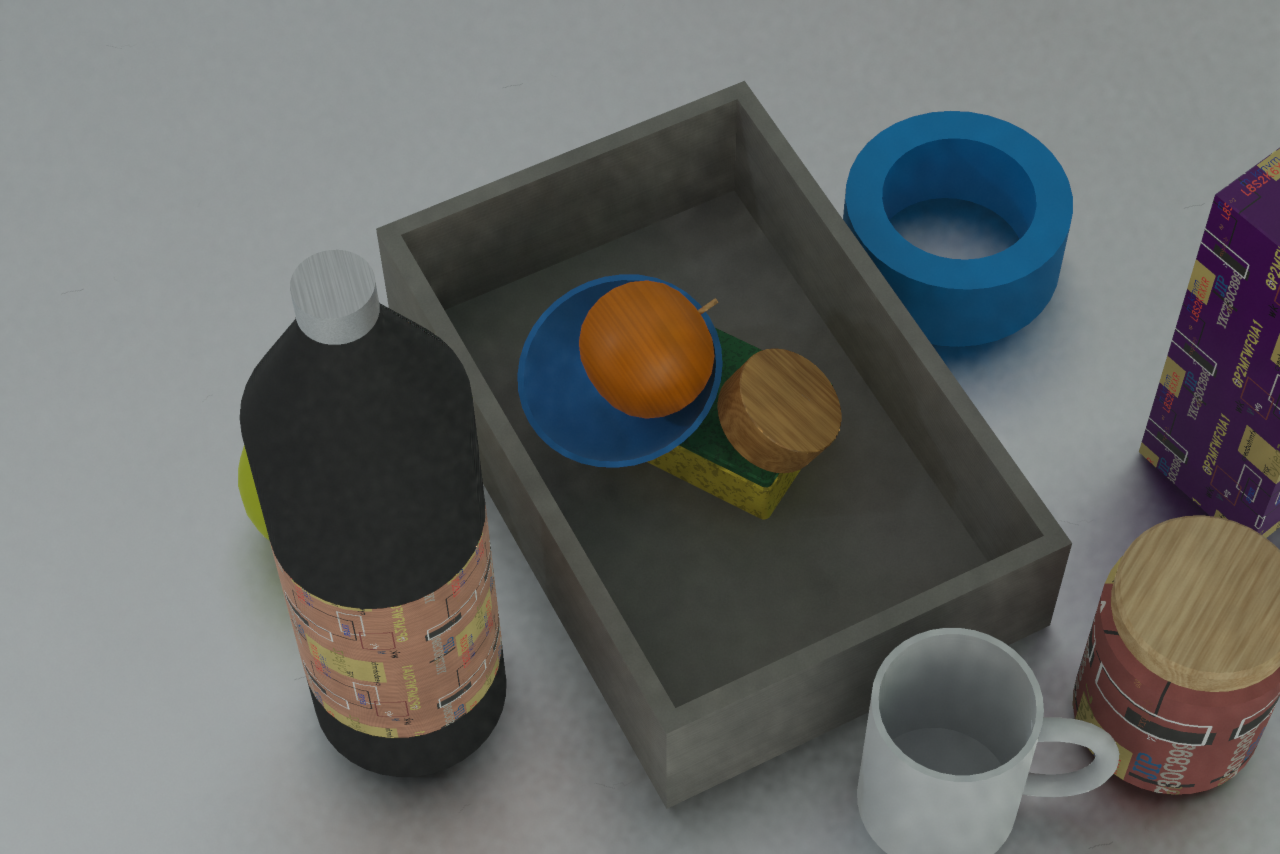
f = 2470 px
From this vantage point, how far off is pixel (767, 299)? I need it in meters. 1.240 m
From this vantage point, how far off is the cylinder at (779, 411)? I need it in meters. 1.121 m
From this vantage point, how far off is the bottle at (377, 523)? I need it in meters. 0.919 m
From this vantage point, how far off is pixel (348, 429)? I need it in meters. 0.891 m
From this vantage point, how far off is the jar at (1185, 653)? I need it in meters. 1.006 m
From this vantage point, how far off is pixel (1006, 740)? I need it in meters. 1.078 m
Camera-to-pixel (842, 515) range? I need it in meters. 1.170 m
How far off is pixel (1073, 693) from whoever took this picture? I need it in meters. 1.112 m
